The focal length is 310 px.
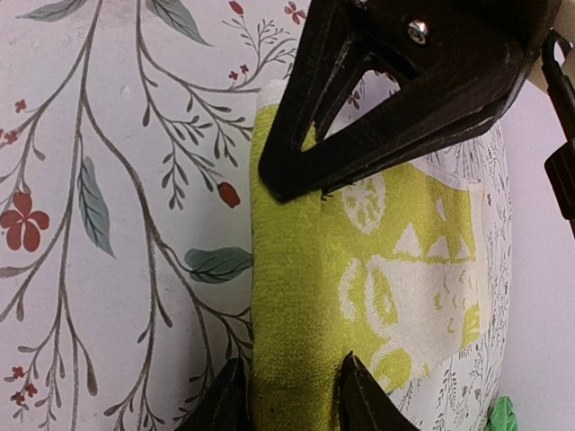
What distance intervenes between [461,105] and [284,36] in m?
0.094

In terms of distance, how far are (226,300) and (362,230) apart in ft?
0.207

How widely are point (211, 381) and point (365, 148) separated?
0.088 m

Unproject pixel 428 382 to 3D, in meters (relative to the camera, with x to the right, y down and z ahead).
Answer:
(0.101, 0.123, 0.184)

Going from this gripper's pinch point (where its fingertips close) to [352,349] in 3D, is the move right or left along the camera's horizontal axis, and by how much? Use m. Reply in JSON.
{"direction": "right", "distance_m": 0.023}

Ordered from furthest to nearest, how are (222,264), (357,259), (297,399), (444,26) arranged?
1. (357,259)
2. (222,264)
3. (297,399)
4. (444,26)

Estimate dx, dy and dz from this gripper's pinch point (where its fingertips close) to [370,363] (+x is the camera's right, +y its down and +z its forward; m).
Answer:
(0.033, 0.010, 0.020)

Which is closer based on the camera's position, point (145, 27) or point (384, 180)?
point (145, 27)

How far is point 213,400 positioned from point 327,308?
1.78 inches

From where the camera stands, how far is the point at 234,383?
7.8 centimetres

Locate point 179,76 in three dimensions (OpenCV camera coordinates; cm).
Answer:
(-3.8, -4.7, 9.4)

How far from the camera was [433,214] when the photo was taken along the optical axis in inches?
6.65

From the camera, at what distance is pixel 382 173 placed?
0.467ft

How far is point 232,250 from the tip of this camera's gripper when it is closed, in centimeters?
4.6

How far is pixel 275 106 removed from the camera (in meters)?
0.109

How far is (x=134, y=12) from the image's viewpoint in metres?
0.083

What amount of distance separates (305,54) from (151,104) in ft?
0.166

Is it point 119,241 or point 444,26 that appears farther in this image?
point 119,241

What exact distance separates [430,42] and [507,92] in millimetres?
32

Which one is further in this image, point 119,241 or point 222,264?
point 222,264

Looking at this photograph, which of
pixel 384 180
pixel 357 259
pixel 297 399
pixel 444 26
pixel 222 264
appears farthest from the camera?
pixel 384 180

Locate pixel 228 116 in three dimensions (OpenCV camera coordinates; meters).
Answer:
(-0.022, -0.035, 0.105)

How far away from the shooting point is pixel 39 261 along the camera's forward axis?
0.208ft

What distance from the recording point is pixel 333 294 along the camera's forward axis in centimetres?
10.6

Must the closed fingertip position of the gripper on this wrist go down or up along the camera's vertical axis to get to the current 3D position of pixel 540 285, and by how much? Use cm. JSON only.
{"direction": "down", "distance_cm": 5.6}

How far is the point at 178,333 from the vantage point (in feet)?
0.285

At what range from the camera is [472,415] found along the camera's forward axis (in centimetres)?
26.0
